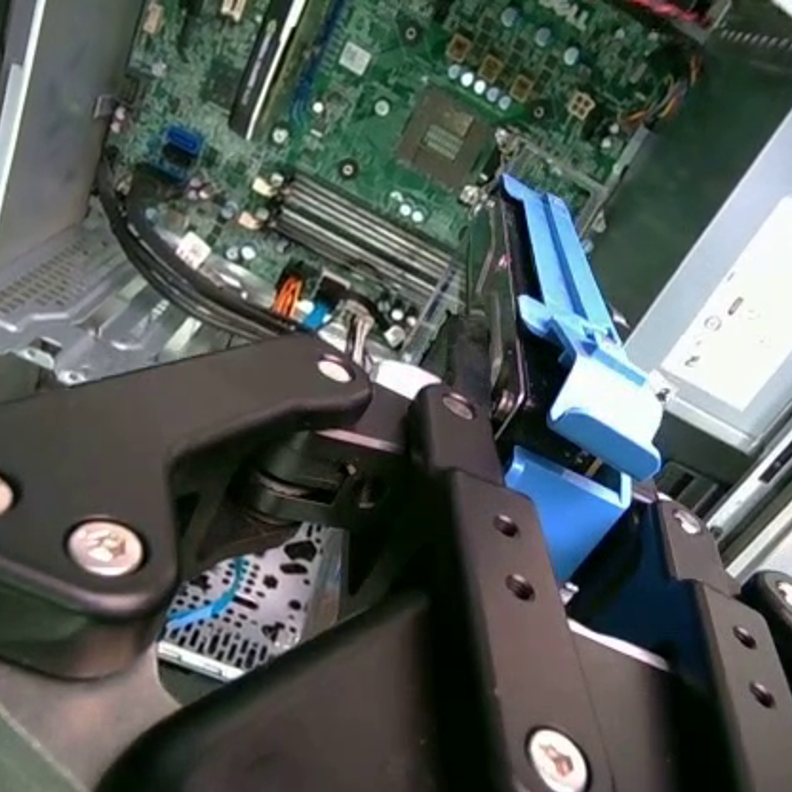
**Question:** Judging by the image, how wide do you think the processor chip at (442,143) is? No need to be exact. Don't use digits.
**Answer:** Four centimetres.

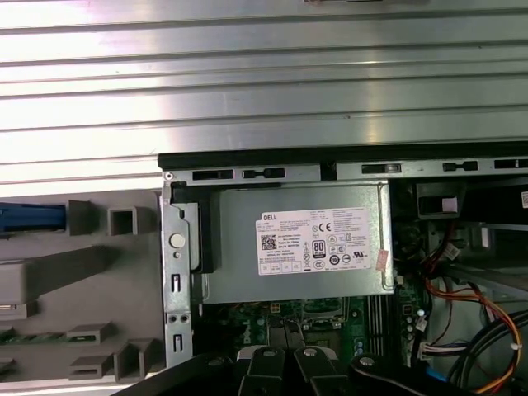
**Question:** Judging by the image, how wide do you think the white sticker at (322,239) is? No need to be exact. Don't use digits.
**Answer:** Four centimetres.

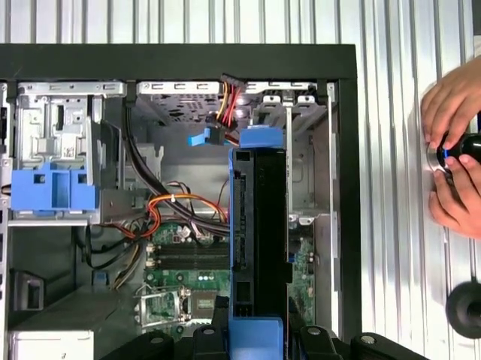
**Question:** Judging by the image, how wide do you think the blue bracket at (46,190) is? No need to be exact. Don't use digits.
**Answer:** Five centimetres.

